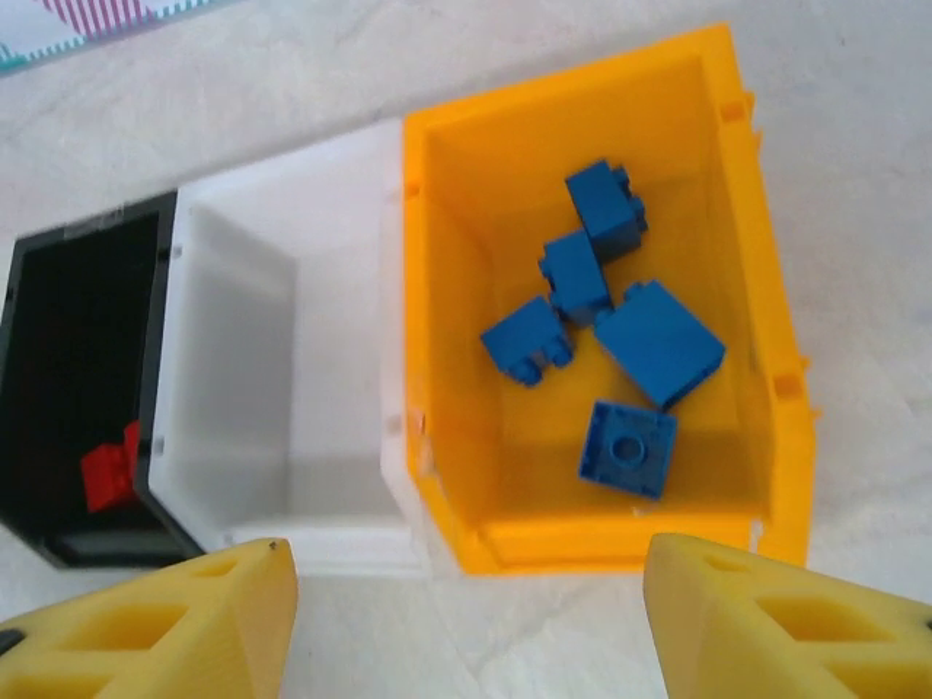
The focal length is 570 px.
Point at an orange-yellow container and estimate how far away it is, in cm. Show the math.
Pixel: (661, 109)
Edge pixels: (597, 63), (615, 568)
Size in the image = sqrt((615 - 597)^2 + (568 - 63)^2) = 505 px
Real size ≈ 18.0 cm
Depth = focal length * real size / size in the image = 570 * 18.0 / 505 = 20.3 cm
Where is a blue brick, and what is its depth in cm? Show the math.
Pixel: (529, 341)
Edge pixels: (496, 365), (560, 325)
Size in the image = sqrt((560 - 496)^2 + (365 - 325)^2) = 75 px
Real size ≈ 3.0 cm
Depth = focal length * real size / size in the image = 570 * 3.0 / 75 = 22.8 cm
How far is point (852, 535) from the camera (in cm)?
20.5
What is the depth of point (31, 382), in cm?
30.5
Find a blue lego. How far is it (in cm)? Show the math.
Pixel: (667, 353)
Edge pixels: (619, 304), (698, 383)
Size in the image = sqrt((698 - 619)^2 + (383 - 304)^2) = 112 px
Real size ≈ 4.1 cm
Depth = focal length * real size / size in the image = 570 * 4.1 / 112 = 20.9 cm
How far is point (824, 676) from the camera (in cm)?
5.4
